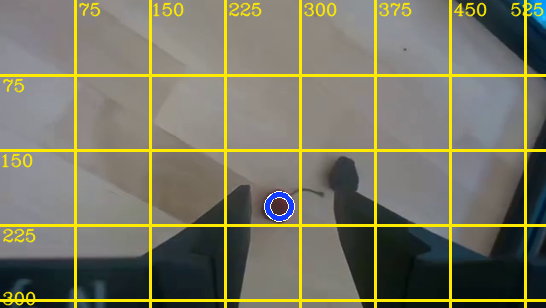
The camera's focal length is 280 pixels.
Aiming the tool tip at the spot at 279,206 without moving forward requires 0 inches left and 2 inches down.
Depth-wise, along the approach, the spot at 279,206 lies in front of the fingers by 3 inches.
